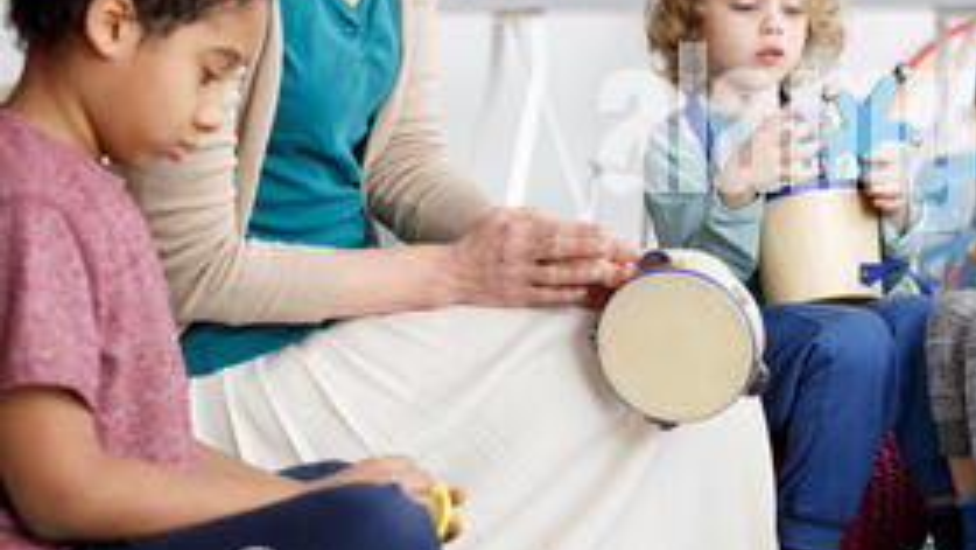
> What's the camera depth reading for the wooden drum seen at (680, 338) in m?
Roughly 2.81 metres.
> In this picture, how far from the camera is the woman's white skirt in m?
Roughly 2.83 metres from the viewpoint.
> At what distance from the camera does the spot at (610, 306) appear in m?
Roughly 2.81 metres from the viewpoint.
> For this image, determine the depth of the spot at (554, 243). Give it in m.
It's 2.84 metres away.
